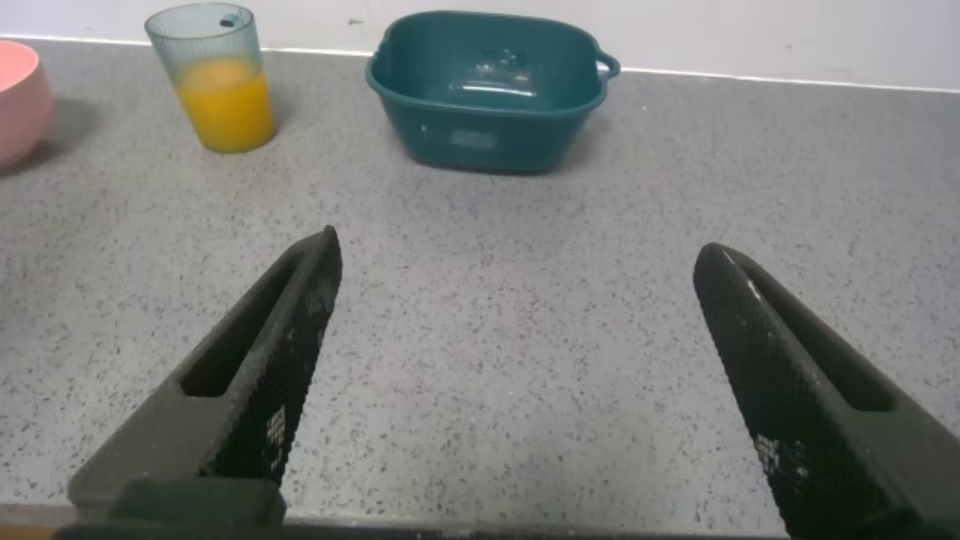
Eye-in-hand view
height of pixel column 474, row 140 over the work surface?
It's 4.5 cm up.
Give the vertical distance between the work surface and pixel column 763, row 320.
Its height is 19.2 cm.
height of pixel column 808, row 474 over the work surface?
It's 18.7 cm up.
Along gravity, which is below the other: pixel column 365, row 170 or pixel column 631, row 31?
Pixel column 365, row 170 is lower.
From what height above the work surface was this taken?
The camera is at 26.4 cm.
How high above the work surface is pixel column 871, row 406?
Its height is 19.6 cm.
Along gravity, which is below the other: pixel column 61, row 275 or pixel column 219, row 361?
It's pixel column 61, row 275.
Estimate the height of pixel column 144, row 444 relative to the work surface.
Its height is 19.7 cm.
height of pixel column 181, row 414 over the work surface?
Its height is 19.6 cm.
